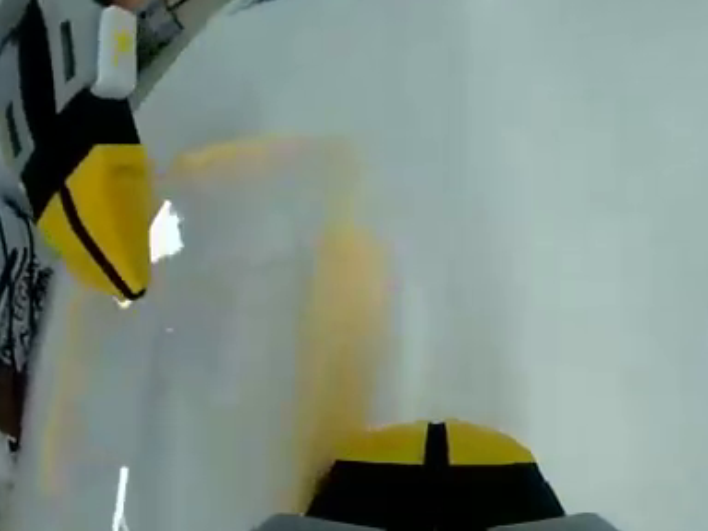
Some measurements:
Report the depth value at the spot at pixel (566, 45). 23.4cm
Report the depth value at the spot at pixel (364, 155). 23.9cm
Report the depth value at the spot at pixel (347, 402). 16.5cm
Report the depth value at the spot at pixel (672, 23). 21.2cm
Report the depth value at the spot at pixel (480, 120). 22.0cm
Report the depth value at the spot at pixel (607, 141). 18.0cm
